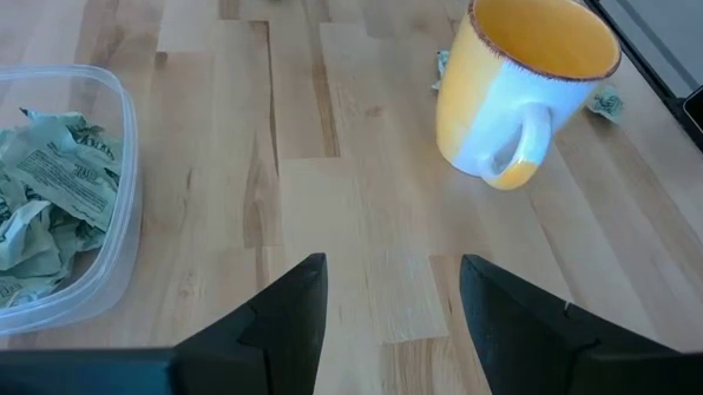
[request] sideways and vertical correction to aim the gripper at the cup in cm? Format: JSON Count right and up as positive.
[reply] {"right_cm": 7.1, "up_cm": 4.7}
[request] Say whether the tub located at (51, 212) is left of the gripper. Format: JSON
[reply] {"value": true}
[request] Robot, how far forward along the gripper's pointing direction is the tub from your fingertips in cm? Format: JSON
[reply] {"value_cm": 7.4}
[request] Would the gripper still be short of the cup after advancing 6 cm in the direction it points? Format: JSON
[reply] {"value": true}
